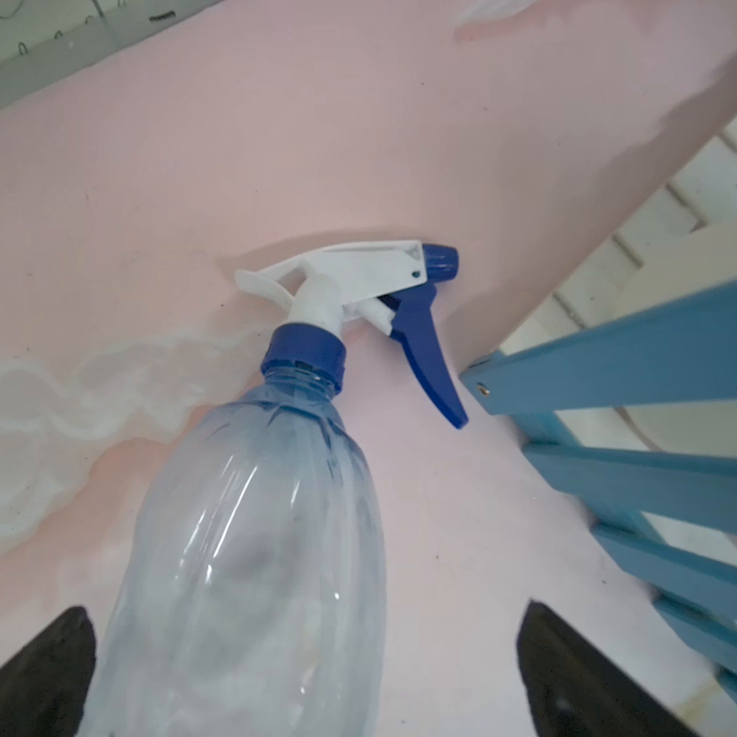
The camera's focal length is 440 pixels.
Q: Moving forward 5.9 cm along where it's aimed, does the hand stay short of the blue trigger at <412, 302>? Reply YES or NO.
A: YES
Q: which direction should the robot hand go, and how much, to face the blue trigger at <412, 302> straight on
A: 4.2 cm right and 3.5 cm up, then it's aligned.
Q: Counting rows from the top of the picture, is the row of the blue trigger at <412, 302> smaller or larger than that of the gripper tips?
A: The row number is smaller for the blue trigger at <412, 302>.
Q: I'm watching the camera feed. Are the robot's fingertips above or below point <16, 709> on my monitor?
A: The robot's fingertips appear above point <16, 709> in the frame.
